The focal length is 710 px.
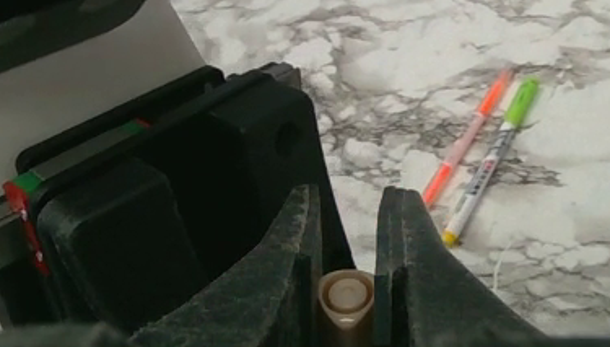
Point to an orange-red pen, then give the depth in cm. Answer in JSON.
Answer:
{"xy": [466, 137], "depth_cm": 50.8}

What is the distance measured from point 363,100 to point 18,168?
0.467m

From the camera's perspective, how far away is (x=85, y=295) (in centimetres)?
13.2

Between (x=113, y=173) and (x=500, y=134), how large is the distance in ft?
1.307

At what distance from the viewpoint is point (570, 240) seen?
1.408 feet

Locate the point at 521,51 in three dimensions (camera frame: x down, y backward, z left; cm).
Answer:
(-9.5, -53.3, -17.0)

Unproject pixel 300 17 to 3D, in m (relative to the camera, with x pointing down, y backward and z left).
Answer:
(-0.157, -0.705, 0.004)

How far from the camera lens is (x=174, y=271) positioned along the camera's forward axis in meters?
0.141

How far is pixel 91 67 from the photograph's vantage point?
0.148 meters

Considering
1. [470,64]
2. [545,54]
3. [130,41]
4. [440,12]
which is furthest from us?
[440,12]

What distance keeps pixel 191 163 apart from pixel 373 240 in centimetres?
5.7

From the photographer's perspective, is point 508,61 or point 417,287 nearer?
point 417,287

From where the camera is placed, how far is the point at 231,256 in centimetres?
16.5

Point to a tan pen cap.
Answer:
(345, 311)

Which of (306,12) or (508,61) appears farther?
(306,12)

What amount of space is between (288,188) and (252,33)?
590mm

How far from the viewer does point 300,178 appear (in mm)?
159

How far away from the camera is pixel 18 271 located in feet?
0.486

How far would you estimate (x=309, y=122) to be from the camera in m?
0.159
